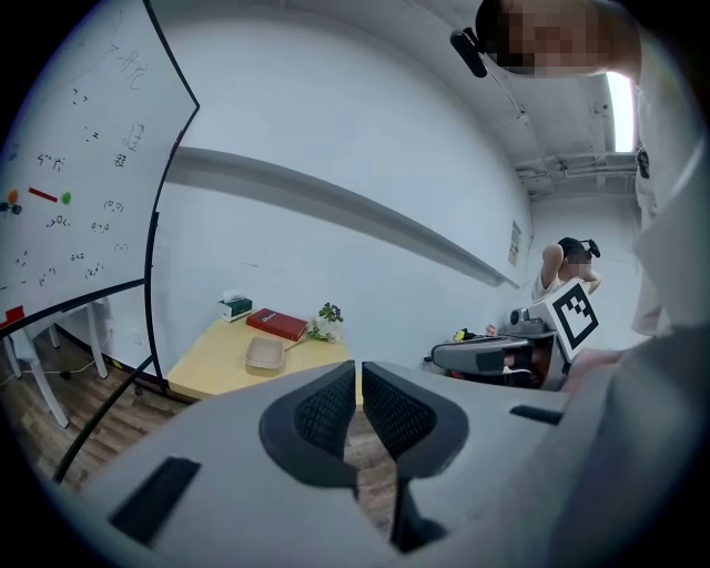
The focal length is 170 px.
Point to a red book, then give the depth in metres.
(276, 324), 0.70 m

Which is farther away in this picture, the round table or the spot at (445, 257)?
Not in this picture

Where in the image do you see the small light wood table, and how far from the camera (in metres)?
(215, 367), 0.36 m

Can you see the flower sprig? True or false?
True

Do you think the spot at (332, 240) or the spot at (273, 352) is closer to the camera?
The spot at (273, 352)

